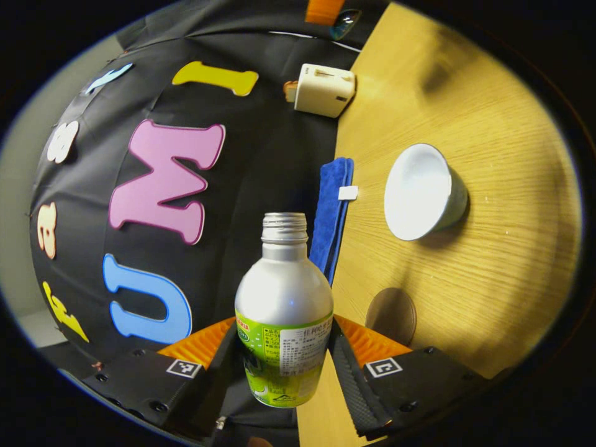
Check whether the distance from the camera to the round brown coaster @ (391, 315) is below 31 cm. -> Yes.
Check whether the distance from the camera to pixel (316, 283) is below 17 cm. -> Yes.
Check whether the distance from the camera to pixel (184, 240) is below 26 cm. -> No.
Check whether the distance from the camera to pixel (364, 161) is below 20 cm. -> No.
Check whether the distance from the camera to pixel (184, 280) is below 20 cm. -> No.
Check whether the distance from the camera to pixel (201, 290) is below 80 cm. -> Yes.
